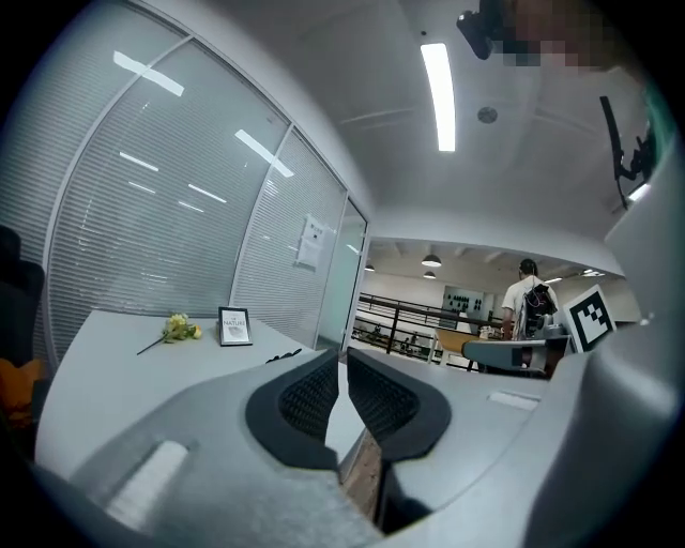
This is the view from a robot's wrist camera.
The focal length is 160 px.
deeper of the spot at [348, 341] and the spot at [260, 167]:
spot at [348, 341]
deeper of the spot at [364, 134] and the spot at [309, 241]:
spot at [364, 134]
deeper of the spot at [477, 233] and the spot at [374, 207]:
spot at [374, 207]
estimated depth of the spot at [267, 329] (metres):
0.97
